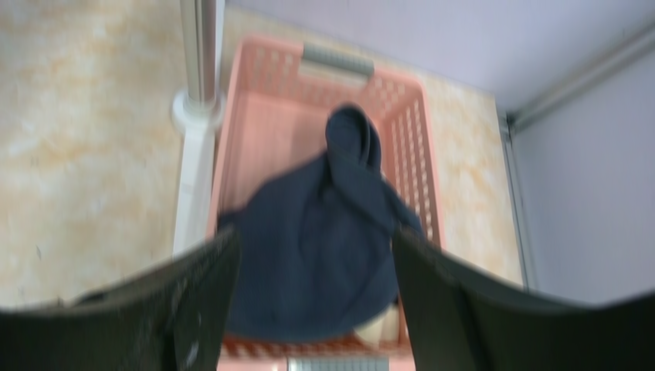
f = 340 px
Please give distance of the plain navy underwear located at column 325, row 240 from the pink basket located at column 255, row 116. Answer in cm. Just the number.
18.3
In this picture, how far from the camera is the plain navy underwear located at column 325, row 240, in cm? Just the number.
28.0
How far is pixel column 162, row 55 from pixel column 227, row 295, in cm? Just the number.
34.6
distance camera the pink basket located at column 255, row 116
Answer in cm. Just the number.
38.5
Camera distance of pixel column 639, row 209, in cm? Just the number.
39.9
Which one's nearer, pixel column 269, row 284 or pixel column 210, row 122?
pixel column 269, row 284
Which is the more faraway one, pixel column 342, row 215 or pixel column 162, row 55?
pixel column 162, row 55
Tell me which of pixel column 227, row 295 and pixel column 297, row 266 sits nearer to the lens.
pixel column 227, row 295
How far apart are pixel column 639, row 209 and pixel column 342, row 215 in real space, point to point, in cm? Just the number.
37.7
